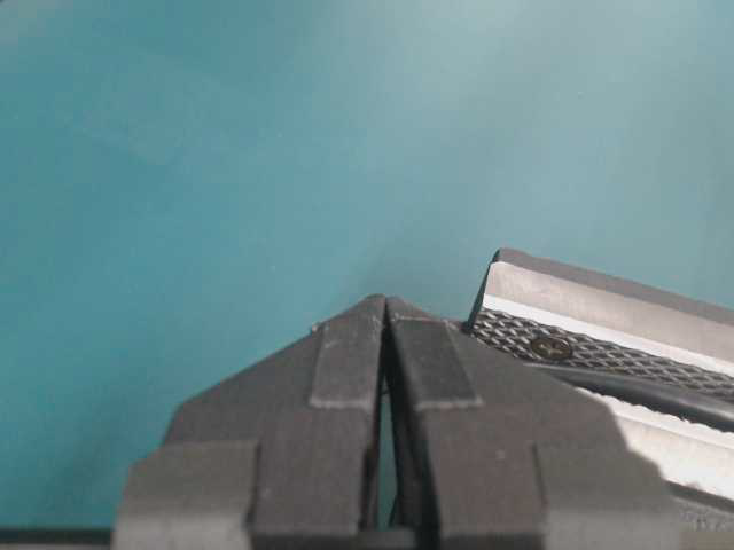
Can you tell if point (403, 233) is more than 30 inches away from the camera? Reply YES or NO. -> NO
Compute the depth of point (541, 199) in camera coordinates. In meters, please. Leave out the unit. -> 0.301
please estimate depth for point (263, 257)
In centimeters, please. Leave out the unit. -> 26.4
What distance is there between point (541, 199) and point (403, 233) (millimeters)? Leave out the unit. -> 64
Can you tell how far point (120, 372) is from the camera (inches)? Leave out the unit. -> 9.0
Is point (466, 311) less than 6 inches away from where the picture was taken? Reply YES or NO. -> NO
